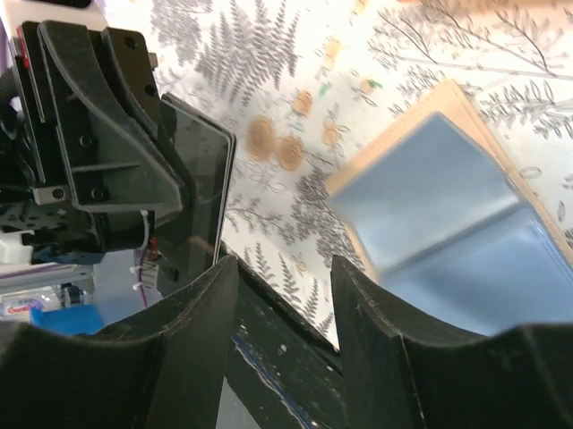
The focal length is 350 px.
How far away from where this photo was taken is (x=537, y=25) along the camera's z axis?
6.22 inches

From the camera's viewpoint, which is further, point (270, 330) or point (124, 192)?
point (270, 330)

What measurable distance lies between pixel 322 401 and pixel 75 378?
10.76 inches

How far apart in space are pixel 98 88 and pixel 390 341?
185 mm

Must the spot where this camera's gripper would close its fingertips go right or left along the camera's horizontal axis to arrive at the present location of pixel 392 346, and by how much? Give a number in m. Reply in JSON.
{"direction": "right", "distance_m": 0.021}

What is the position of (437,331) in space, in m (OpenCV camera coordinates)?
(0.032, 0.024, 0.073)

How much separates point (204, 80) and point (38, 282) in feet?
2.01

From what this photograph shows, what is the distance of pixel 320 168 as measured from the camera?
0.849 ft

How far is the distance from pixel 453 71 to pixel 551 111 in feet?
0.17

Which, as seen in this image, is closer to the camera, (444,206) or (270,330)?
(444,206)

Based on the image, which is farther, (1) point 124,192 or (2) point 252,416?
(2) point 252,416

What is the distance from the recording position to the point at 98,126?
18.6cm

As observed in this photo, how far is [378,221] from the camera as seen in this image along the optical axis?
0.21 meters

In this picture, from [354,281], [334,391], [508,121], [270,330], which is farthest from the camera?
[270,330]

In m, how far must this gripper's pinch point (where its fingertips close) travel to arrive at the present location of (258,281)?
0.19

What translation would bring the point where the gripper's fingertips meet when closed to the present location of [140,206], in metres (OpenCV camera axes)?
(-0.073, -0.025, 0.029)

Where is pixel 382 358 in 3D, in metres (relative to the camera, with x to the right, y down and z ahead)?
(0.020, 0.029, 0.073)

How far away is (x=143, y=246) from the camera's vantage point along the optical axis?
18.83 inches

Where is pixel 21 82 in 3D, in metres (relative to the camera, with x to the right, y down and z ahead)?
(-0.144, -0.074, 0.188)

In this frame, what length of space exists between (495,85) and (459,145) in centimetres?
3.7

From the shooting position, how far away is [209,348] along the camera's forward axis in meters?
0.10

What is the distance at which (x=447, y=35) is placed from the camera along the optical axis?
187mm

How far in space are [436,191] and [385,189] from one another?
0.03 m

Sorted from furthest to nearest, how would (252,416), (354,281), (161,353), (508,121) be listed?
(252,416), (508,121), (354,281), (161,353)

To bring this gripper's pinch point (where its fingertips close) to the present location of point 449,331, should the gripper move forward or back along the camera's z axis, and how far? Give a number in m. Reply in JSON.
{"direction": "back", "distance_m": 0.076}

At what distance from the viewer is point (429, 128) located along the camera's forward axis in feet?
0.55

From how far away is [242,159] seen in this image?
0.33 m
